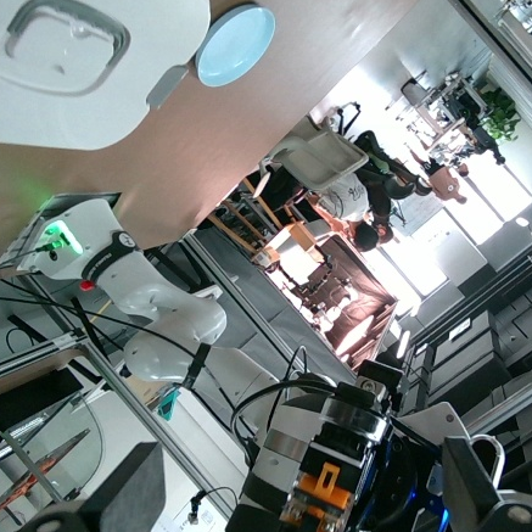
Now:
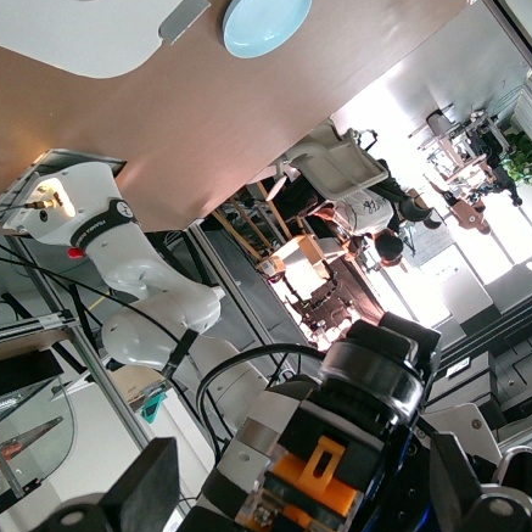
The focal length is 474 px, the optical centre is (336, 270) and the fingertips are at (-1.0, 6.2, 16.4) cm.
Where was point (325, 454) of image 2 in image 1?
[328, 473]
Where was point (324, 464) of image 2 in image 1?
[328, 479]
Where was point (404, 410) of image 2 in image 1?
[375, 438]
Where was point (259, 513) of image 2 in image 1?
[293, 512]
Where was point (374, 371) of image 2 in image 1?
[352, 417]
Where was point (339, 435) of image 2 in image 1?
[335, 460]
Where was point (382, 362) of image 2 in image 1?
[357, 411]
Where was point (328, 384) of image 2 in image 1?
[325, 427]
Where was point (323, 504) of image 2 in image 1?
[330, 503]
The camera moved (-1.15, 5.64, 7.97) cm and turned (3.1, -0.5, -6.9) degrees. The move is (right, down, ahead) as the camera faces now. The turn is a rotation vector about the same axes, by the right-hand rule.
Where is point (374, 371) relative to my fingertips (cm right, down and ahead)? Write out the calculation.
Same point in image 1: (352, 417)
Lens distortion: small
Without the rotation = (352, 417) rotated by (-3.1, 0.5, 6.9) degrees = (337, 447)
Parallax in y = 447 − 371 = 76 px
Pixels from centre = 447 − 270 = 177 px
Depth = (focal length × move down − pixels from centre × move ahead) ÷ parallax = (474 × 5.64 − 177 × 7.97) ÷ 76 = (2673.36 − 1410.69) ÷ 76 = 1262.67 ÷ 76 = 16.6 cm
Right of the camera = (x − centre x) × depth ÷ focal length = (374 − 336) × 16.6 ÷ 474 = 1.3 cm
Down from the camera = (y − centre y) × depth ÷ focal length = (371 − 270) × 16.6 ÷ 474 = 3.5 cm
From the fingertips = (right, down, depth) − fingertips = (1.3, 3.5, 16.6) − (-1.0, 6.2, 16.4) = (2.3, -2.7, 0.2) cm
Between the fingers? no
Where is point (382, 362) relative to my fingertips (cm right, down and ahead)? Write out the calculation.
Same point in image 1: (357, 411)
Lens distortion: small
Without the rotation = (357, 411) rotated by (-3.1, 0.5, 6.9) degrees = (343, 441)
Parallax in y = 441 − 362 = 79 px
Pixels from centre = 441 − 270 = 171 px
Depth = (focal length × move down − pixels from centre × move ahead) ÷ parallax = (474 × 5.64 − 171 × 7.97) ÷ 79 = (2673.36 − 1362.87) ÷ 79 = 1310.49 ÷ 79 = 16.6 cm
Right of the camera = (x − centre x) × depth ÷ focal length = (382 − 336) × 16.6 ÷ 474 = 1.6 cm
Down from the camera = (y − centre y) × depth ÷ focal length = (362 − 270) × 16.6 ÷ 474 = 3.2 cm
From the fingertips = (right, down, depth) − fingertips = (1.6, 3.2, 16.6) − (-1.0, 6.2, 16.4) = (2.6, -3.0, 0.2) cm
Between the fingers? no
